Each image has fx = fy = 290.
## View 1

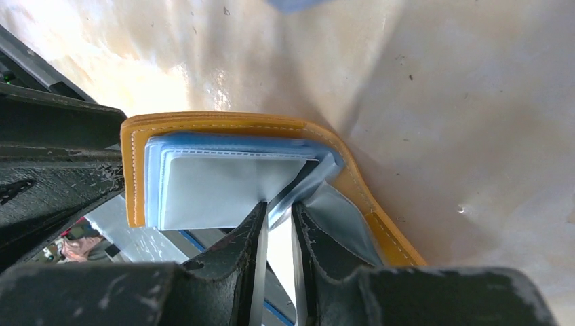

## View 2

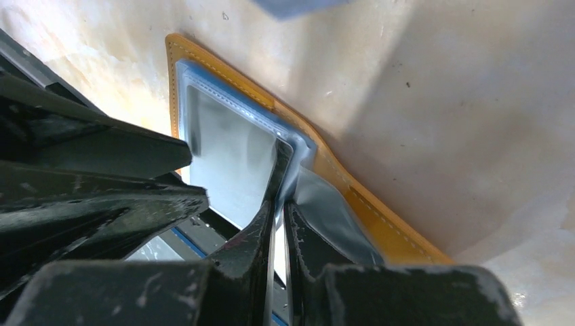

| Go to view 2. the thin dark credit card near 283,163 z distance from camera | 12.4 cm |
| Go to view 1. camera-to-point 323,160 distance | 11.6 cm |
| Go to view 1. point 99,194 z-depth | 11.0 cm |
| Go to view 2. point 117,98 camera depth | 20.8 cm |
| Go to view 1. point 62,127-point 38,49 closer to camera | point 62,127 |
